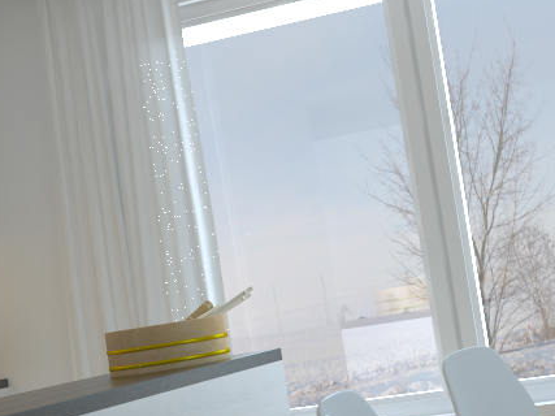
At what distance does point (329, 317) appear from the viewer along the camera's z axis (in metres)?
4.93

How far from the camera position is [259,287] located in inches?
199

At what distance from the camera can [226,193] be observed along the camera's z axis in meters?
5.13

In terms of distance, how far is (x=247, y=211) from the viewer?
5.08 metres

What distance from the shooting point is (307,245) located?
4.97m

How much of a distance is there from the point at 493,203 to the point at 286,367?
3.78 feet

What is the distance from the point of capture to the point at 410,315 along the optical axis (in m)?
4.79

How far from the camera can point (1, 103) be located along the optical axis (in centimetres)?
547

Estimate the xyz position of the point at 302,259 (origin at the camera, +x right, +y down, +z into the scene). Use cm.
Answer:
(11, 22, 498)

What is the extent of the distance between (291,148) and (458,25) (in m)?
0.89

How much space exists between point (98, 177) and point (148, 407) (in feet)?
7.70

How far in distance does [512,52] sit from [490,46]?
98 millimetres

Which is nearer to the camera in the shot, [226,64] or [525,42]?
[525,42]

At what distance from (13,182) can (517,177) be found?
2328 mm

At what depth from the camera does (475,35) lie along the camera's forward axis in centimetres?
470

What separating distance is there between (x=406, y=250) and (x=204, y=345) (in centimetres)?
149

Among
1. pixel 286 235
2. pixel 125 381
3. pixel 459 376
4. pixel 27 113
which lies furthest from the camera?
pixel 27 113

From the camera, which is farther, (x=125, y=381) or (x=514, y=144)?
(x=514, y=144)

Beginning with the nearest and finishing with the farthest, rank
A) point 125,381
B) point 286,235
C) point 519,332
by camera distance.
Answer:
point 125,381, point 519,332, point 286,235

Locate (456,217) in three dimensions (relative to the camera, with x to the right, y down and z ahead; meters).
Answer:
(0.74, 0.04, 4.68)

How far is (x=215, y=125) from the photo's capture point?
516cm

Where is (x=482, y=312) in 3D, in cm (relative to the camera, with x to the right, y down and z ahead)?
(84, 43, 467)
